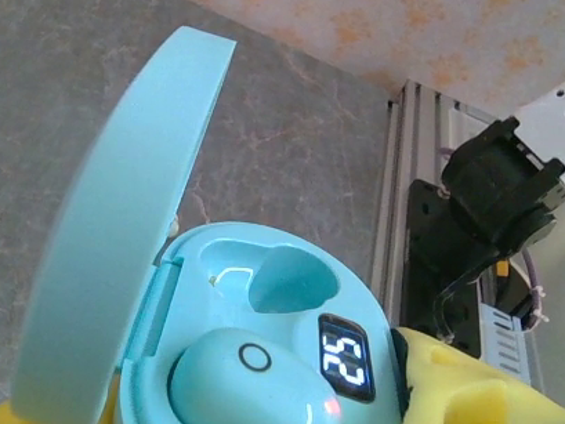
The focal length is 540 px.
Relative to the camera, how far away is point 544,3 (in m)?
0.642

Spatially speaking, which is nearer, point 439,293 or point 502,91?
point 439,293

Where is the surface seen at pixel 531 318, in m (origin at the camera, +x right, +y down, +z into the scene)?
(0.229, 0.097, 0.520)

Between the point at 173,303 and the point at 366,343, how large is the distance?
30mm

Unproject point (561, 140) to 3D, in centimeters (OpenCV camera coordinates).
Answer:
(20.2, -5.3, 40.0)

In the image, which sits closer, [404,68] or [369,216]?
[369,216]

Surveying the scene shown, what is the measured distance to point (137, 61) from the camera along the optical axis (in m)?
0.556

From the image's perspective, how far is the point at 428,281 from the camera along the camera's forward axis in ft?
1.613

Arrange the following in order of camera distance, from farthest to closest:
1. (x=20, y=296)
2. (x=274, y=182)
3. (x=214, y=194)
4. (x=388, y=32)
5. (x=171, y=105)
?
1. (x=388, y=32)
2. (x=274, y=182)
3. (x=214, y=194)
4. (x=20, y=296)
5. (x=171, y=105)

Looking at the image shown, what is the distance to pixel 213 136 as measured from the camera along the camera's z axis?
52.6cm

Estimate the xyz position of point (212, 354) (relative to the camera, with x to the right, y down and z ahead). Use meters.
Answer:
(-0.008, 0.017, 0.065)

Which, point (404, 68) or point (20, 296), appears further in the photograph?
point (404, 68)

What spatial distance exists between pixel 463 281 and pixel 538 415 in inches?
17.44

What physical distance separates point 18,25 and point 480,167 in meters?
0.459

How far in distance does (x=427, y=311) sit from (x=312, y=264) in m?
0.391

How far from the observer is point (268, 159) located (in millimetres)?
533

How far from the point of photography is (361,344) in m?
0.085

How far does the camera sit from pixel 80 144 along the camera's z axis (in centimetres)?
45.5

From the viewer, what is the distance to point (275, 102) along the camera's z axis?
60.0 cm

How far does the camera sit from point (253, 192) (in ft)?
1.623

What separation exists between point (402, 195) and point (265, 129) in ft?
0.517

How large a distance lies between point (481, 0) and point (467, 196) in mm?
344

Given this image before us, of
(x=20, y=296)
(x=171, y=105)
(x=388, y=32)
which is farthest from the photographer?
(x=388, y=32)
